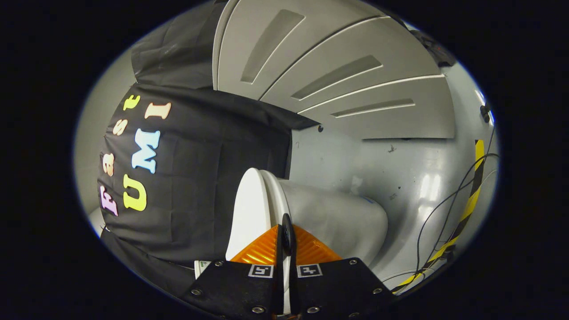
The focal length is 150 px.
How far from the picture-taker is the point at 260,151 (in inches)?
45.76

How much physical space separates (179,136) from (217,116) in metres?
0.373

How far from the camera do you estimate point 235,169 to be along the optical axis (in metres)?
1.060

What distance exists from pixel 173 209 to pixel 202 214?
25.2cm

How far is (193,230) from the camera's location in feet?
2.736

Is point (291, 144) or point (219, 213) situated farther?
point (291, 144)

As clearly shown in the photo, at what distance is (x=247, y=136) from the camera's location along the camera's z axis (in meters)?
1.141

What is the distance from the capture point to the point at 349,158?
639mm

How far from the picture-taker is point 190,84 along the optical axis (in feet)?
2.402

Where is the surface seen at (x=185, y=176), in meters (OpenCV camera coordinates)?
(-0.792, 0.089, 0.895)

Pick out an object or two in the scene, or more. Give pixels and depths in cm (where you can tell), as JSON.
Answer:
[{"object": "grey floor", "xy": [400, 178], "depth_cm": 40.4}, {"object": "lid", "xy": [251, 204]}, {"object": "black cloth", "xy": [200, 186], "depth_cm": 93.2}, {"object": "toilet", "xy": [338, 218]}, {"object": "grey drawer", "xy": [338, 75]}]

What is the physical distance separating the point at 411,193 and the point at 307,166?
659 millimetres

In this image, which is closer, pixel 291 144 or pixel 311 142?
pixel 311 142

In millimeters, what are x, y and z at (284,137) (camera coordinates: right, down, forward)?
(-50, -289, 1272)

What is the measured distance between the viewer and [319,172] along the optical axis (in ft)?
2.695

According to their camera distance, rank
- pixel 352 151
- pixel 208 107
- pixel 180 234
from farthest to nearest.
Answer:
1. pixel 208 107
2. pixel 180 234
3. pixel 352 151

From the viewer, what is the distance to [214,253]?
84.4 centimetres

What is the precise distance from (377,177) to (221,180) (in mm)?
1001
